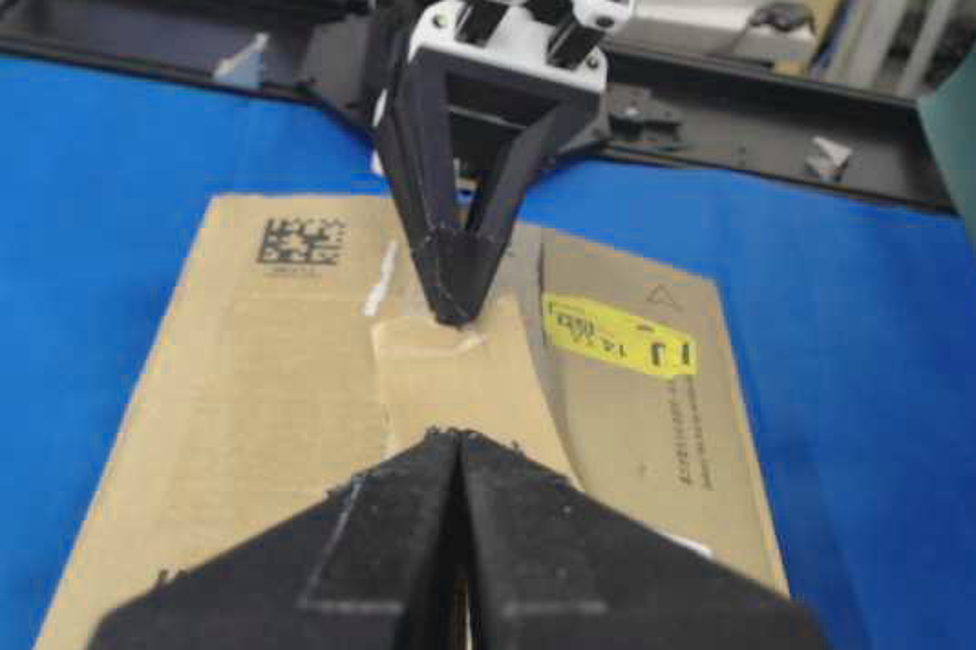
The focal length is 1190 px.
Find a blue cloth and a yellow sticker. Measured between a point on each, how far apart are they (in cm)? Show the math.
Blue cloth: at (48, 194), depth ≈ 64.4 cm
Yellow sticker: at (591, 329), depth ≈ 43.9 cm
Offset across the image ≈ 28.6 cm
Depth offset = 64.4 - 43.9 = 20.5 cm
Straight-line distance = √(offset across the image² + depth offset²) = √(28.6² + 20.5²) = 35.2 cm
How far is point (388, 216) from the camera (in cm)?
46.0
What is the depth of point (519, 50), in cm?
36.0
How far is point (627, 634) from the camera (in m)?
0.093
